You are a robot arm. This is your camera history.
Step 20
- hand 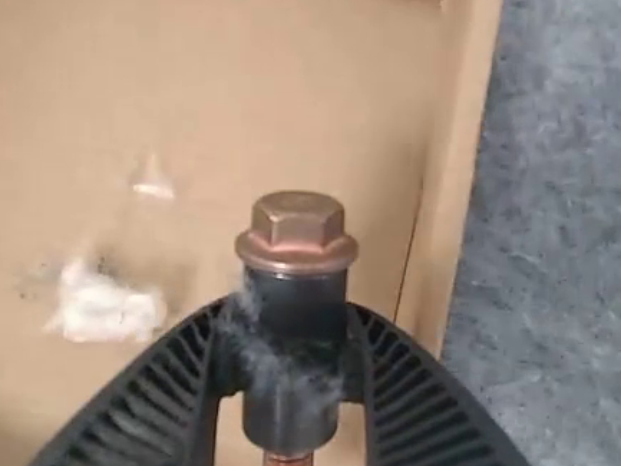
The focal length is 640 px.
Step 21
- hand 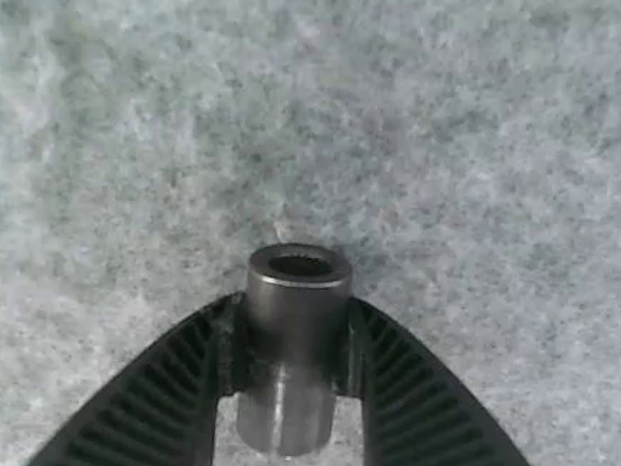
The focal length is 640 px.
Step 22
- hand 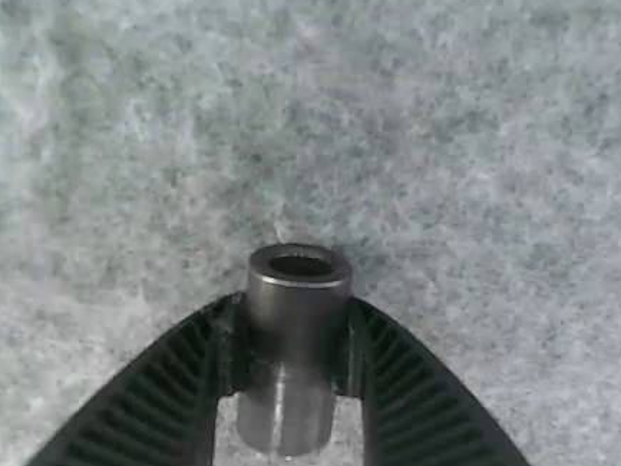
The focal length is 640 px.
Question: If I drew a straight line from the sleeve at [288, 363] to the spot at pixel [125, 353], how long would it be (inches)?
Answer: 1.5 inches

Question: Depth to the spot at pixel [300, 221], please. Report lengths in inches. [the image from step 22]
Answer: 4.6 inches

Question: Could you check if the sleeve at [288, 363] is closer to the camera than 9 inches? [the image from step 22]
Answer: Yep

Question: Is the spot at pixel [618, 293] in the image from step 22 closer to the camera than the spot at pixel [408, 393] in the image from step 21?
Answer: Nope

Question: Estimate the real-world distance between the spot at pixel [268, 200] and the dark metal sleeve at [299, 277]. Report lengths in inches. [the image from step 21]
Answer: 0.7 inches

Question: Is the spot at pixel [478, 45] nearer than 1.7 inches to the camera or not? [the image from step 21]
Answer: Nope

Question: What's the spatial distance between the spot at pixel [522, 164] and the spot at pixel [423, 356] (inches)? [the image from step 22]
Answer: 1.5 inches

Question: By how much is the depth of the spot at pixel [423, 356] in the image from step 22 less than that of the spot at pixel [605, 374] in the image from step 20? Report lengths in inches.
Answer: 2.2 inches

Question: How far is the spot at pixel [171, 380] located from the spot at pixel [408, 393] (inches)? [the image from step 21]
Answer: 1.4 inches

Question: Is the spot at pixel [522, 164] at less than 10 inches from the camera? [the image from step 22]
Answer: Yep

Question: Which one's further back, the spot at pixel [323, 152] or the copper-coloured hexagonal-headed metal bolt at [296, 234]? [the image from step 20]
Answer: The spot at pixel [323, 152]

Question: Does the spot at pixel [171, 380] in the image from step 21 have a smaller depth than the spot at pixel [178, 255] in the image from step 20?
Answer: Yep

